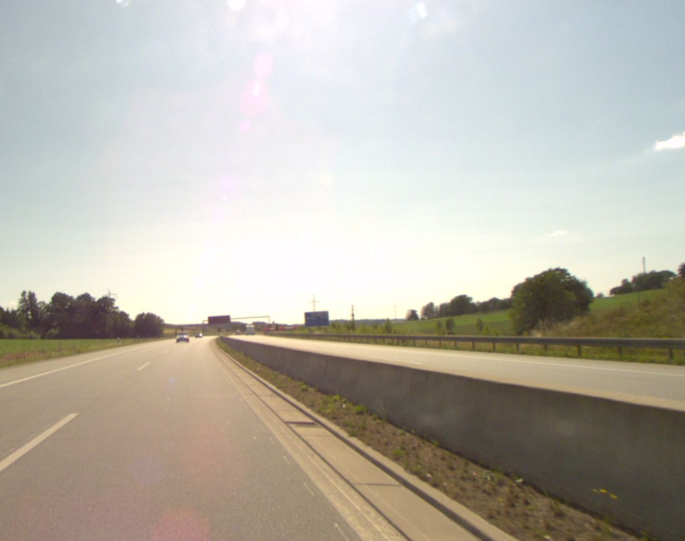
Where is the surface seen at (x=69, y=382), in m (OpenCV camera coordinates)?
(-9.17, 3.65, 16.06)

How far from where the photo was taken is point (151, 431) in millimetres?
8130

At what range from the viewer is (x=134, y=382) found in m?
16.3

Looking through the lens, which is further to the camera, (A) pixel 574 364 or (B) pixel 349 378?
(A) pixel 574 364

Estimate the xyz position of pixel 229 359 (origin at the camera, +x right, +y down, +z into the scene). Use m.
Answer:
(-6.42, 4.91, 29.26)

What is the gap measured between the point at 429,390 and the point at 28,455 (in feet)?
18.0

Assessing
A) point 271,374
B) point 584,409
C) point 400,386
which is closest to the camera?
point 400,386

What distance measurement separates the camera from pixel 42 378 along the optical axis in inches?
692

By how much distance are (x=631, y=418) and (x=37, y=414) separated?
10.4 meters

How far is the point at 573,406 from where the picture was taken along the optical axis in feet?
35.1

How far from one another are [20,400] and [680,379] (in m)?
16.4

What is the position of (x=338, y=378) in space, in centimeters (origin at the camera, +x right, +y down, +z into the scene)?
(-22, 229, 1165)

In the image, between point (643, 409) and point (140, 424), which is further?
point (643, 409)

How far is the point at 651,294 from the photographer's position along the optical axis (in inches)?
1268

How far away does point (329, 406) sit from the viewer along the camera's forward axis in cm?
1070

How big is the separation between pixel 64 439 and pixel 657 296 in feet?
100

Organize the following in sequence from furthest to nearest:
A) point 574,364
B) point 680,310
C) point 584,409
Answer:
point 680,310
point 574,364
point 584,409

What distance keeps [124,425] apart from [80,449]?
78.2 inches

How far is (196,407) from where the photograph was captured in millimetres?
10846

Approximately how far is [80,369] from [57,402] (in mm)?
11617

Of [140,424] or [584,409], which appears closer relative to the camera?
[140,424]

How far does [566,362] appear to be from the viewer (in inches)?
881

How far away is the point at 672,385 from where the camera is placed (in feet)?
47.5
